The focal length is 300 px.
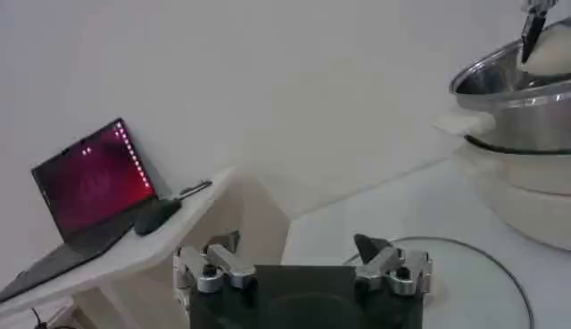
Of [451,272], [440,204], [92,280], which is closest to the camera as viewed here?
[451,272]

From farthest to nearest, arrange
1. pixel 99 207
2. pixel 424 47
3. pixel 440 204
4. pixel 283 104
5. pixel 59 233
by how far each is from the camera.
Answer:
pixel 59 233
pixel 99 207
pixel 283 104
pixel 424 47
pixel 440 204

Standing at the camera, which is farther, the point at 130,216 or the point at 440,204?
the point at 130,216

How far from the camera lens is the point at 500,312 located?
33.6 centimetres

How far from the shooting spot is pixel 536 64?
0.405 m

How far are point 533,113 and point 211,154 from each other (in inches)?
26.38

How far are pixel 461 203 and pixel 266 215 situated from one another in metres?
0.478

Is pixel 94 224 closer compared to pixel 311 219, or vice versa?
pixel 311 219

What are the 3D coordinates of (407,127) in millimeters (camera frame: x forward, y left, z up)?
(677, -279, 94)

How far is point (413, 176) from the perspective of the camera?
27.23 inches

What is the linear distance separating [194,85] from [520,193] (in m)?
0.683

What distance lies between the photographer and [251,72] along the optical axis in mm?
699

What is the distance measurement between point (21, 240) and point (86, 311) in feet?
1.115

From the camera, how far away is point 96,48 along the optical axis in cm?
75.4

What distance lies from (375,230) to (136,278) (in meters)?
0.804

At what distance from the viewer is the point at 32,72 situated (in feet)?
2.657

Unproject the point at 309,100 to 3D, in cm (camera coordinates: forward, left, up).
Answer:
(69.5, -5.4, 16.0)

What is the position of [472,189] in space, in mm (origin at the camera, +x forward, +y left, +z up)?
(550, -350, -39)

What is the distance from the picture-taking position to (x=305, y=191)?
777 mm

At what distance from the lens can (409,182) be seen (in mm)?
674

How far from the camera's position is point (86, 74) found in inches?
30.86

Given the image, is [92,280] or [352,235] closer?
[92,280]

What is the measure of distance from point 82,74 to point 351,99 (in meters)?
0.712
